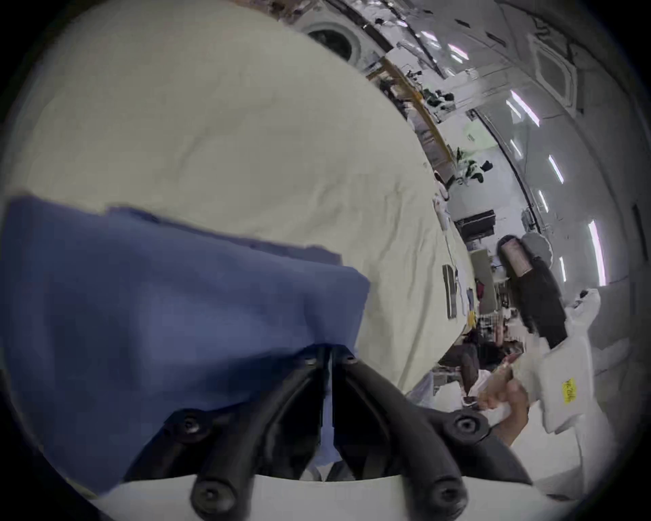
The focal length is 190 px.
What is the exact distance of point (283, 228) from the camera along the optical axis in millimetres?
161

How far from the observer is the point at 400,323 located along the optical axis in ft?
0.899

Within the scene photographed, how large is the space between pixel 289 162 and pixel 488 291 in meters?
3.780

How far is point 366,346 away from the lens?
0.212 meters

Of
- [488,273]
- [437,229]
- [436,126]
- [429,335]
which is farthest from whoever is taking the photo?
[488,273]

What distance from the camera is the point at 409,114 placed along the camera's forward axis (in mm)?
3184

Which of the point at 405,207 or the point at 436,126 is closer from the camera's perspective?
the point at 405,207

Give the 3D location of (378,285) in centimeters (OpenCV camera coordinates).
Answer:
(6.9, 3.3, 24.8)

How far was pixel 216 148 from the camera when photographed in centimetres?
12.7

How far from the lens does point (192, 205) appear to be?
110mm

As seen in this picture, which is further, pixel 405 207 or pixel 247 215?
pixel 405 207

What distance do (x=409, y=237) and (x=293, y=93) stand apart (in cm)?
33.0

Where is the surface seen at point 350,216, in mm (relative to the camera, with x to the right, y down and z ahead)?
(30, -55, 232)

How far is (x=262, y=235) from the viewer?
0.146 m

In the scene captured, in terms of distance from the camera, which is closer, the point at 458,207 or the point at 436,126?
the point at 436,126

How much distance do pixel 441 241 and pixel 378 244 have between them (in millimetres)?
420

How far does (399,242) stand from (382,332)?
161mm

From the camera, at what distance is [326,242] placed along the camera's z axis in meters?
0.193

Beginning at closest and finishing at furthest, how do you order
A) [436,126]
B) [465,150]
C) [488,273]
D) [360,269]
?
[360,269] → [436,126] → [488,273] → [465,150]

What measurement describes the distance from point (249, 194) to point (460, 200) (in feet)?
16.700

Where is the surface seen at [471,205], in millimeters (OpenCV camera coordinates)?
(3460, -1311, 3613)

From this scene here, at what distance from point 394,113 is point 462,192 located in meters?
4.219

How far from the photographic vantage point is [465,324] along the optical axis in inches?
25.19
